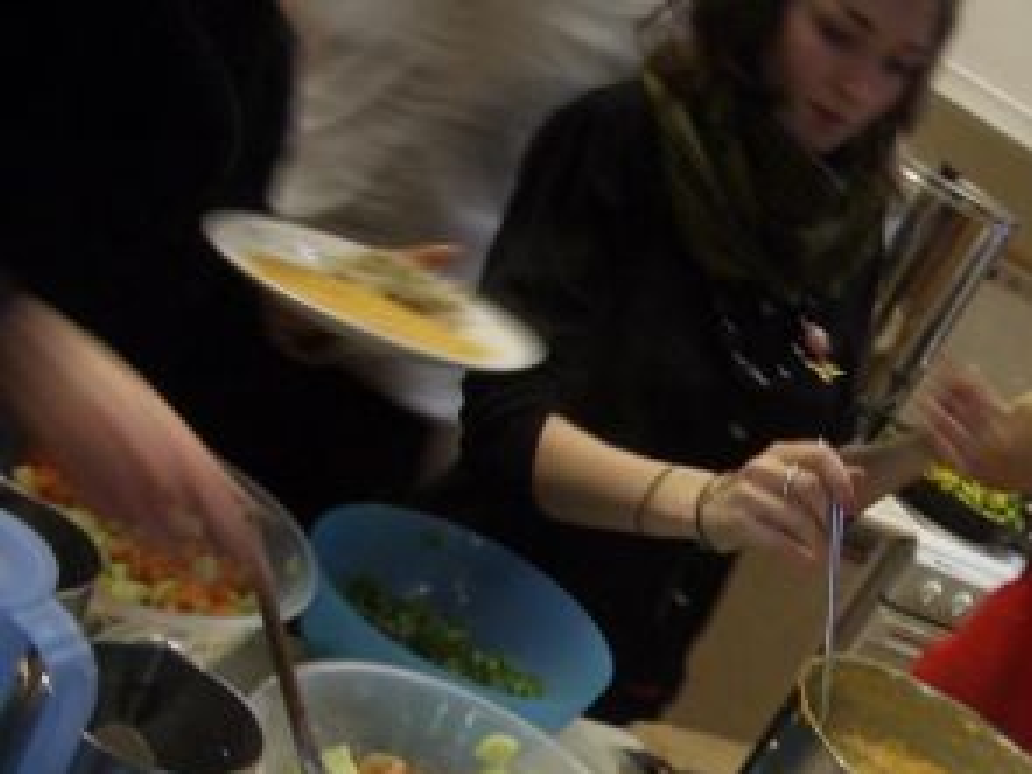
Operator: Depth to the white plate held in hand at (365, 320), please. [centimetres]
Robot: Looks like 165.0 cm.
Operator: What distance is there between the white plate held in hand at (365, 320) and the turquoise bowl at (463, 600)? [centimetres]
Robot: roughly 27.9 cm
